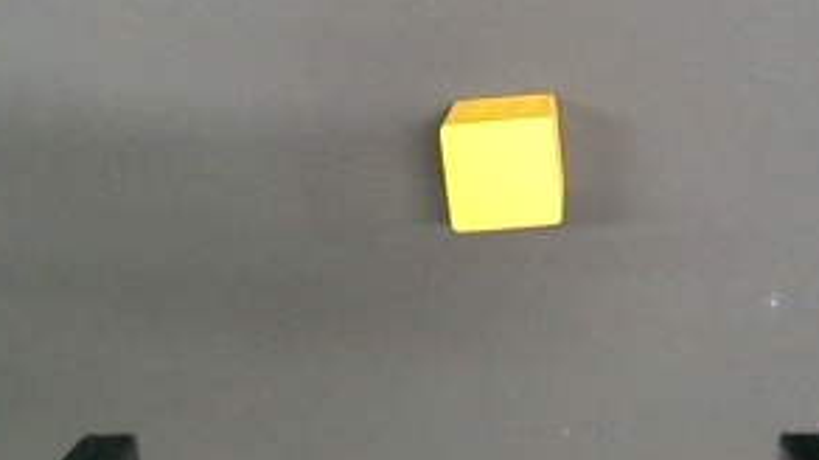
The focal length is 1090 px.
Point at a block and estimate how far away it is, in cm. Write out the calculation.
Pixel: (503, 164)
Opposite edges: (442, 168), (565, 158)
Apparent size = sqrt((565 - 442)^2 + (168 - 158)^2) = 123 px
True size ≈ 5.5 cm
Depth = focal length * true size / apparent size = 1090 * 5.5 / 123 = 48.7 cm
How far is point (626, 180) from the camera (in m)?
0.537
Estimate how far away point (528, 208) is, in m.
0.488
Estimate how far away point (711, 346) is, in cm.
55.1
